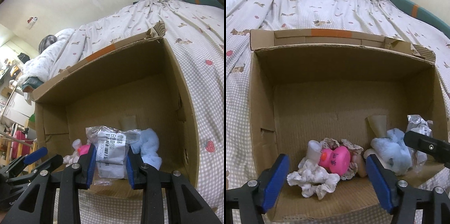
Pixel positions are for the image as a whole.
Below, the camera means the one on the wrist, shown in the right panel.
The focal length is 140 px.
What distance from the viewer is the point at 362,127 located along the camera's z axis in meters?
0.242

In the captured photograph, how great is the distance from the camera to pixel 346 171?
204 millimetres

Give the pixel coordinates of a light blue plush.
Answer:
(392,153)

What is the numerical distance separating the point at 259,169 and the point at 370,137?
19.1 centimetres

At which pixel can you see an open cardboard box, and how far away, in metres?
(262, 106), 0.145 metres

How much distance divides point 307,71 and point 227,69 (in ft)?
0.908

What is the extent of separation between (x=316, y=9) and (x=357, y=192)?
781mm

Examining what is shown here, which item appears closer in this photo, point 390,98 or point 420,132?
point 420,132

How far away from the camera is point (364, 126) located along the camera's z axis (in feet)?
0.798

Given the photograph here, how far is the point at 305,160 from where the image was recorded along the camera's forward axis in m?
0.178

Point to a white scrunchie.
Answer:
(313, 179)

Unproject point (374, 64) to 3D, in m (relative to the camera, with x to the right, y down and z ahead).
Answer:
(0.055, -0.072, 0.193)

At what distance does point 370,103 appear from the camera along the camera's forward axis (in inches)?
10.08

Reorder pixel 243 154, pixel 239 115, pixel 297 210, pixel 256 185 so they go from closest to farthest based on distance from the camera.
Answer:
1. pixel 256 185
2. pixel 297 210
3. pixel 243 154
4. pixel 239 115

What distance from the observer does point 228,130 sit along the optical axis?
0.204 meters

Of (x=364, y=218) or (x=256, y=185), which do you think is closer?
(x=256, y=185)

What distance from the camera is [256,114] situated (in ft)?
0.397

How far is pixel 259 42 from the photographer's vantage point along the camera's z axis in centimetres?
13.9

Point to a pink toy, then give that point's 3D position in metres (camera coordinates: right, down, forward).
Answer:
[334, 157], at (-0.004, 0.060, 0.174)

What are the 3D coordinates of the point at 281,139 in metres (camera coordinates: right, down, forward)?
(-0.090, 0.044, 0.204)

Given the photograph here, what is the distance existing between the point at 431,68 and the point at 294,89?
0.252m
